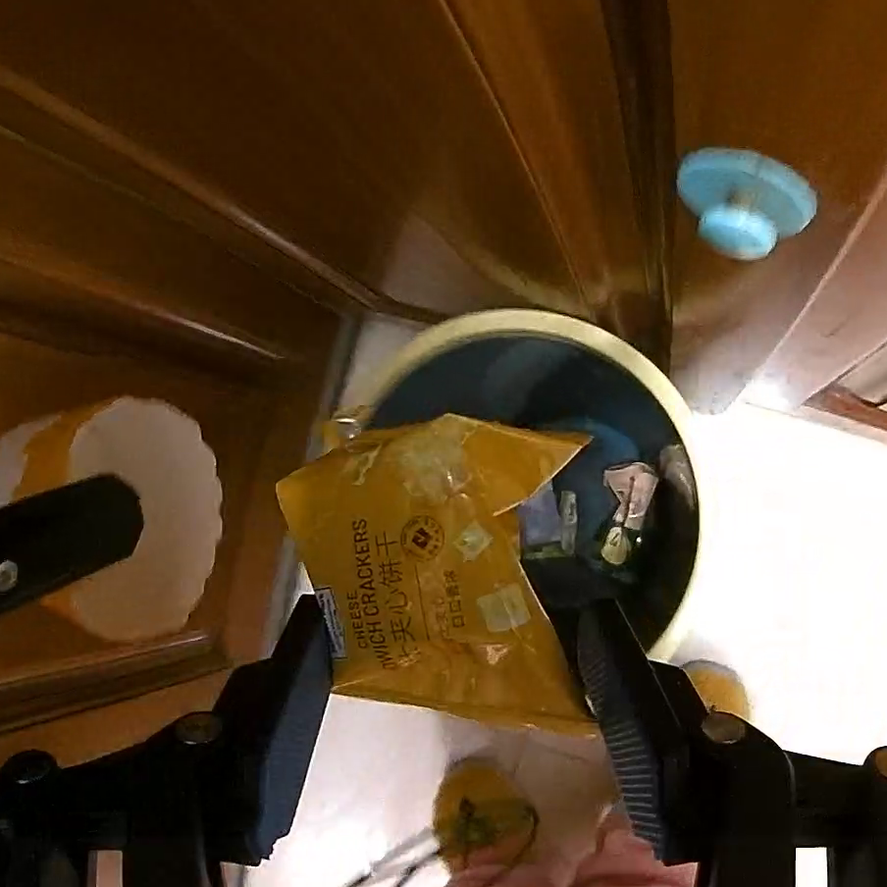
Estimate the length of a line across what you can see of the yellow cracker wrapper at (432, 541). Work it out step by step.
Actual size ≈ 5.6 cm
Opposite edges: (430, 421), (436, 711)
Apparent size = √((436 - 430)² + (711 - 421)²) = 290 px
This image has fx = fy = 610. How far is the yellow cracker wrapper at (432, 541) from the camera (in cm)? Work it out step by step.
Depth = focal length · actual size / apparent size = 610 · 5.6 / 290 = 11.8 cm
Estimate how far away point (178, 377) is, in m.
0.44
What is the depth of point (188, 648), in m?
0.50
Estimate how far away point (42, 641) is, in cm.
35.0
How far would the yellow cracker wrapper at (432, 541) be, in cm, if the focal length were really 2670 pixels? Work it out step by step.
Depth = focal length · actual size / apparent size = 2670 · 5.6 / 290 = 51.6 cm
